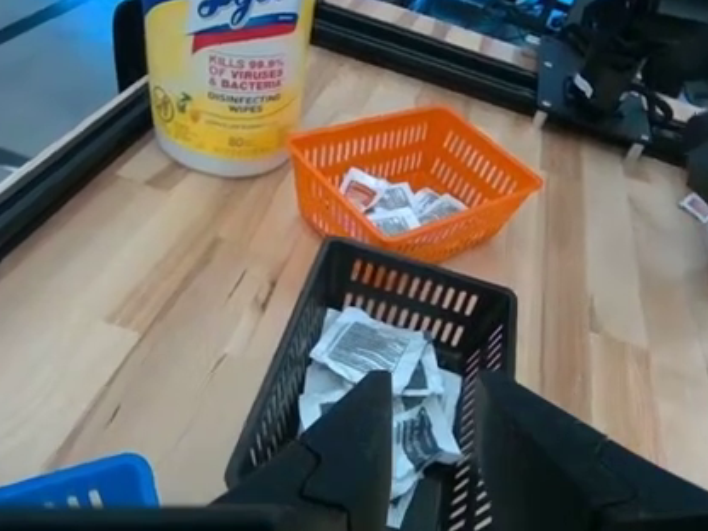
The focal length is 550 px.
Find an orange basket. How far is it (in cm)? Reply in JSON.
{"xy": [419, 147], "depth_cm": 45.3}
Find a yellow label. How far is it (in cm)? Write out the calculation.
Location: (225, 36)
Edges: (150, 76), (302, 76)
Size in the image = 302 - 150 = 152 px
Real size ≈ 10.2 cm
Depth = focal length × real size / size in the image = 550 × 10.2 / 152 = 36.9 cm
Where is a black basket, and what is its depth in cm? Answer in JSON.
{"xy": [411, 295], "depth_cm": 32.6}
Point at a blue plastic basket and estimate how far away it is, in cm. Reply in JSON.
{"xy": [113, 482], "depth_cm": 19.5}
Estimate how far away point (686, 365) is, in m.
0.39
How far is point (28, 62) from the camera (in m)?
1.99
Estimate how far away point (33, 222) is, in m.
0.34
